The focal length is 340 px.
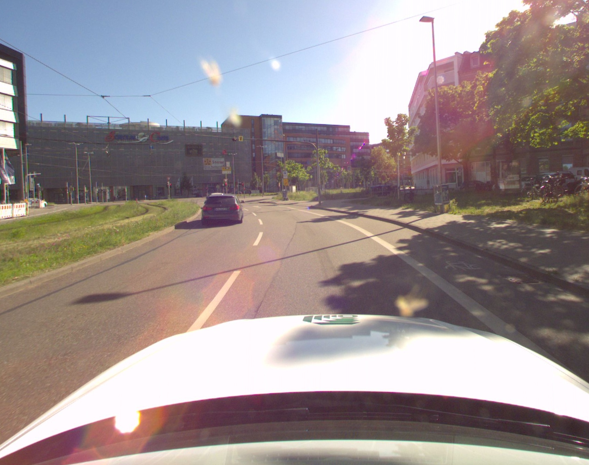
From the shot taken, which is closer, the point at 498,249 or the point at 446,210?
the point at 498,249

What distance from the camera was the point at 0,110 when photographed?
155 ft

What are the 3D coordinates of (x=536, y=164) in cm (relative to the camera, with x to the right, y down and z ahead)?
(2985, -816, 3804)

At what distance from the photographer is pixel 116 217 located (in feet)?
68.7

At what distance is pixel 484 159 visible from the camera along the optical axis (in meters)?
41.8

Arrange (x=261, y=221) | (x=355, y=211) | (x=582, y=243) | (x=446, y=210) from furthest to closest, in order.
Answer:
(x=355, y=211), (x=261, y=221), (x=446, y=210), (x=582, y=243)

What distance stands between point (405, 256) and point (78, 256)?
281 inches

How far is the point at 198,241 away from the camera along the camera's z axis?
1071cm

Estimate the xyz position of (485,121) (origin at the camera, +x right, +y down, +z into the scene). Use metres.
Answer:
(13.22, -7.50, 21.31)

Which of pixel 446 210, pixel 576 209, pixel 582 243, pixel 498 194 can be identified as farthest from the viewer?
pixel 498 194

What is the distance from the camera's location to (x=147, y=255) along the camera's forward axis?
880 centimetres

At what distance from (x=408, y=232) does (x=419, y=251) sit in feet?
9.95

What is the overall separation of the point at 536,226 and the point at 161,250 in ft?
33.9

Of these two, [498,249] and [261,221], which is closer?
[498,249]

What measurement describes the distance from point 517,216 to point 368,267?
7.63m

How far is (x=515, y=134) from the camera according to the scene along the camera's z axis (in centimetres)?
1561

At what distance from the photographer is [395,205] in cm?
2053

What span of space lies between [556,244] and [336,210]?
1615cm

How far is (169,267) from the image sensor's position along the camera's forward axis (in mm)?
7211

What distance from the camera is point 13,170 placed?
136 ft

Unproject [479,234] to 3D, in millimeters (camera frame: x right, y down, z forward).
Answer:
(4901, 53, 8520)

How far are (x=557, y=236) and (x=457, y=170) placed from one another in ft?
140

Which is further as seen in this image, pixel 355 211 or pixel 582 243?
pixel 355 211
